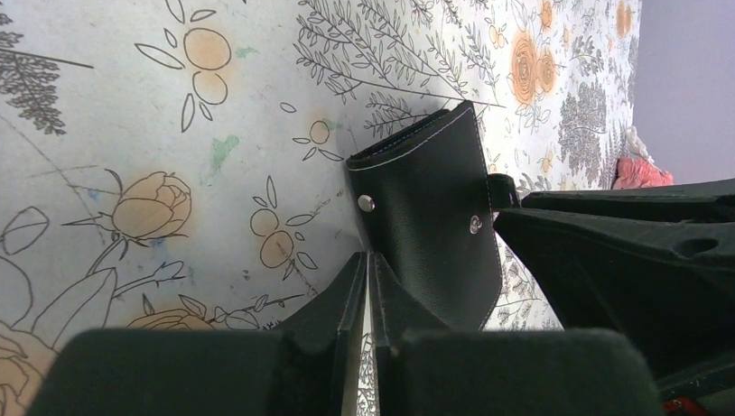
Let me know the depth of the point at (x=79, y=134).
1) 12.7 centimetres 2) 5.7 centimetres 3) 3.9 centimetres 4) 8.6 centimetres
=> 4)
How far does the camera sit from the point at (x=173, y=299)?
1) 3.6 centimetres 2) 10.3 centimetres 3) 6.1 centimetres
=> 2)
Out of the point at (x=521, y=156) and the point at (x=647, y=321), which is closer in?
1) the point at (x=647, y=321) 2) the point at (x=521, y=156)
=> 1)
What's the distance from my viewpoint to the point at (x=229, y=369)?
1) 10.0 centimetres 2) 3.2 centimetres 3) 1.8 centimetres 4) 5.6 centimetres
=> 2)
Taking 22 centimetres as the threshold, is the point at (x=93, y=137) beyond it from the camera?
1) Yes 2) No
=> 2)
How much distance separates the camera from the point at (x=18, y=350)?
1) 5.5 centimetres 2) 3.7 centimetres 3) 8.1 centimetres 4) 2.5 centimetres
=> 3)
